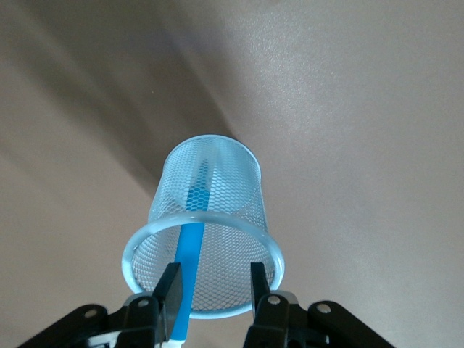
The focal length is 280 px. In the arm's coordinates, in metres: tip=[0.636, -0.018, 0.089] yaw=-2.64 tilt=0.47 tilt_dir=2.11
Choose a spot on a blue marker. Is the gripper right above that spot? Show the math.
Blue marker: pixel (189, 250)
Where the gripper would land: (216, 187)
Error right in the image ≈ -0.015 m
Error up in the image ≈ 0.010 m (as if seen from straight overhead; perspective puts the point's pixel below the landing spot)
Image right, in the arm's axes = (cos(yaw), sin(yaw)) = (cos(-2.64), sin(-2.64)) = (-0.877, -0.481)
Image up, in the arm's axes = (-sin(yaw), cos(yaw)) = (0.481, -0.877)
Move = error right · image right + error up · image up = -0.015 · (-0.877, -0.481) + 0.010 · (0.481, -0.877) = (0.018, -0.002) m
Target = tip + move = (0.636, -0.018) + (0.018, -0.002) = (0.654, -0.020) m
Distance to move = √(0.018² + (-0.002)²) = 0.018 m
Lined up (within 0.02 m)? 0.018 < 0.02, so yes
